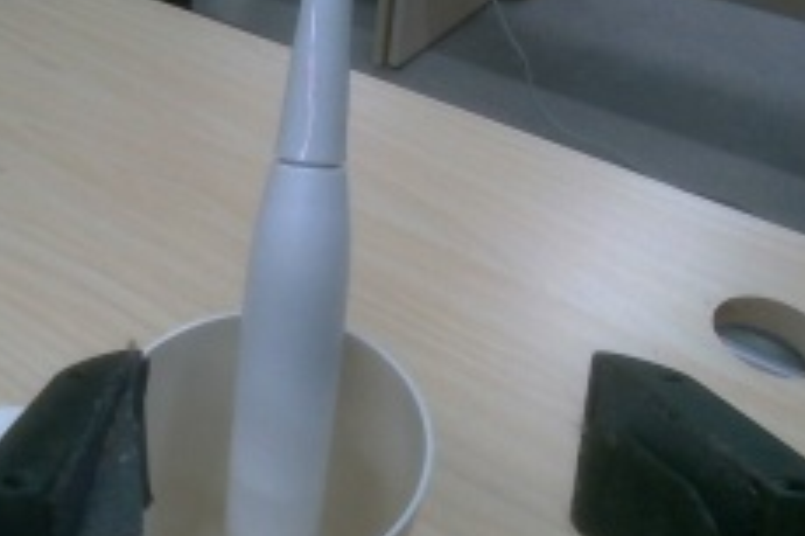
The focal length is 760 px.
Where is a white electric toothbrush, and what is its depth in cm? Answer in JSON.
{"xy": [292, 338], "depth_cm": 17.0}
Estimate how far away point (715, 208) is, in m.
0.408
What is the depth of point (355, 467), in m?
0.210
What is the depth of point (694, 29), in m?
2.267
